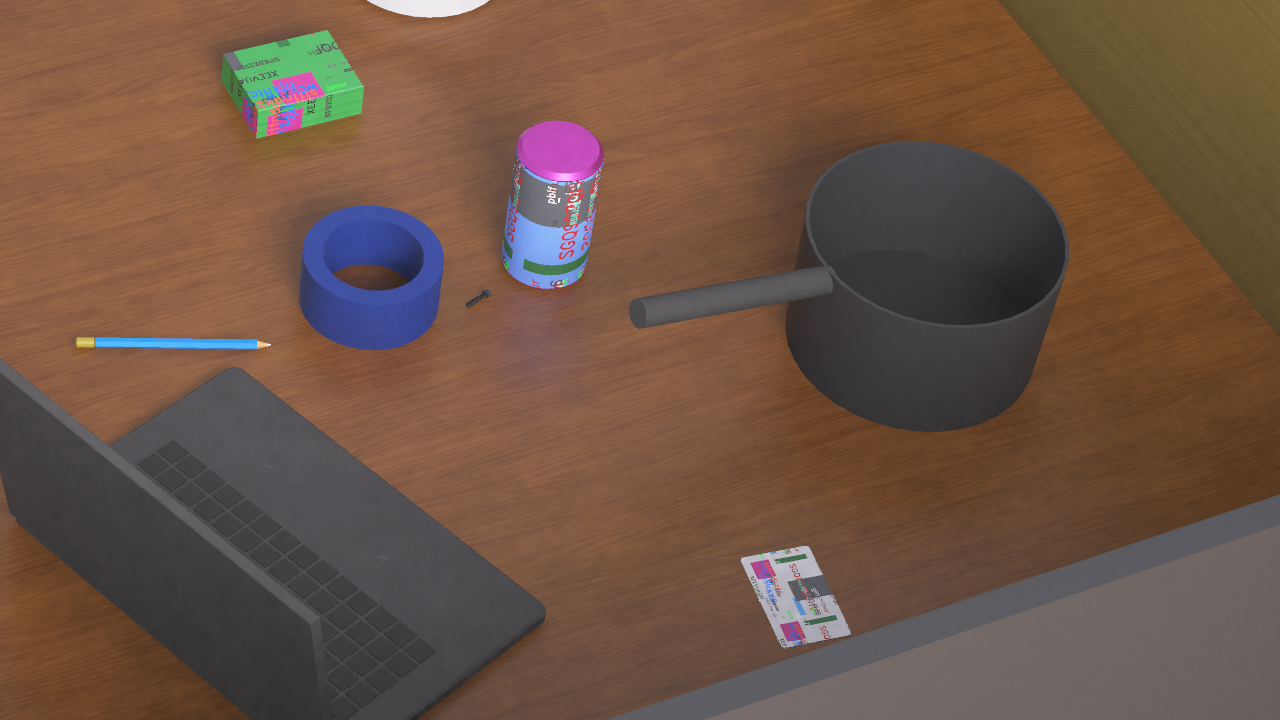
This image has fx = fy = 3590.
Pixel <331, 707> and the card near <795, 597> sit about 0.35 m from each other.
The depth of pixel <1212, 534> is 2.09 m.
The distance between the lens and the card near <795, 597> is 2.56 m.
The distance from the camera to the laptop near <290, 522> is 2.53 m.
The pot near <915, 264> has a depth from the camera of 2.81 m.
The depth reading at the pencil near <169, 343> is 2.65 m.
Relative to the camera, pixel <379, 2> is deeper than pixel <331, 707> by 0.52 m.
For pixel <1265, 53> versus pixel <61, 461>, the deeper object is pixel <1265, 53>.
